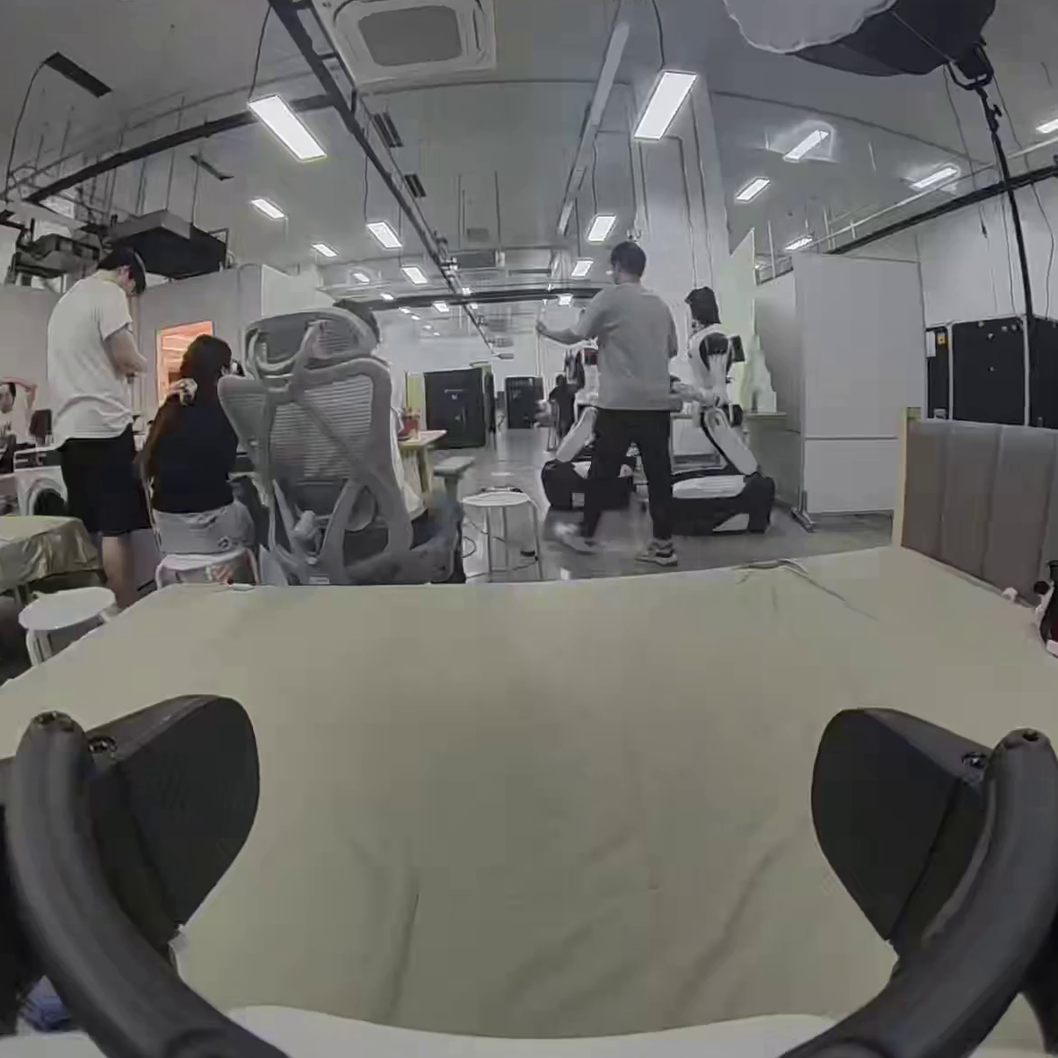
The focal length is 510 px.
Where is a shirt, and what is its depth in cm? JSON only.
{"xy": [632, 322], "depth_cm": 267.2}
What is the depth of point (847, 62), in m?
0.826
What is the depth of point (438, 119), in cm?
579.5
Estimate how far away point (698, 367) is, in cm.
297.5
